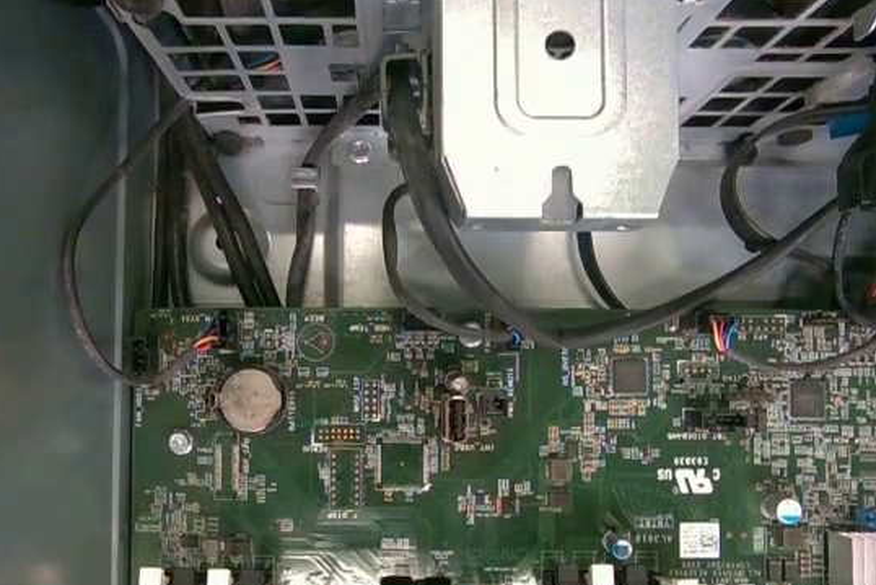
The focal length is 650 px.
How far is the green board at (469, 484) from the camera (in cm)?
21.1
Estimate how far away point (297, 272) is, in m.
0.224
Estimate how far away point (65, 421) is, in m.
0.174
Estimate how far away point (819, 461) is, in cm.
20.8
